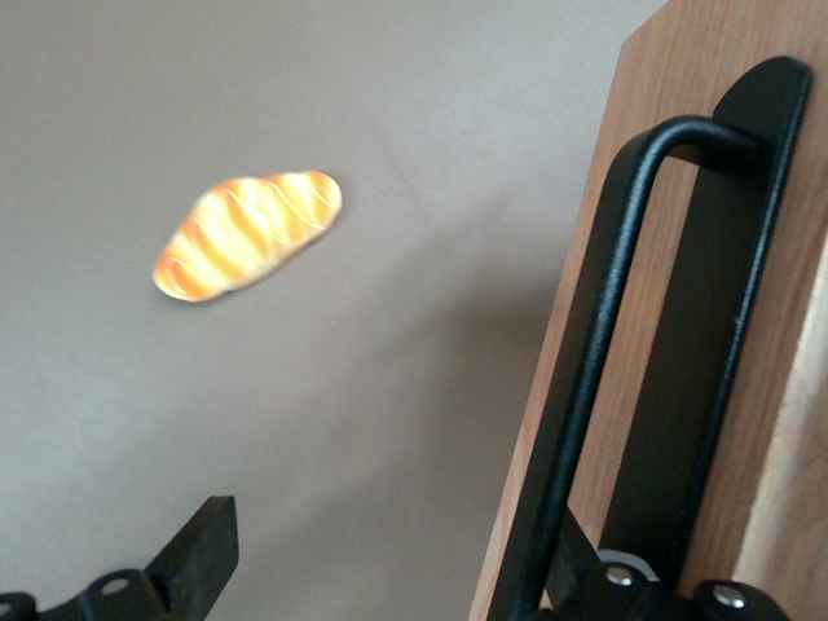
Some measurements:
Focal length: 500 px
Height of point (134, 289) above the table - 0.0 inches
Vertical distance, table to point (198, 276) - 1.2 inches
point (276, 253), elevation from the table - 0.9 inches
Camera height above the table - 14.7 inches
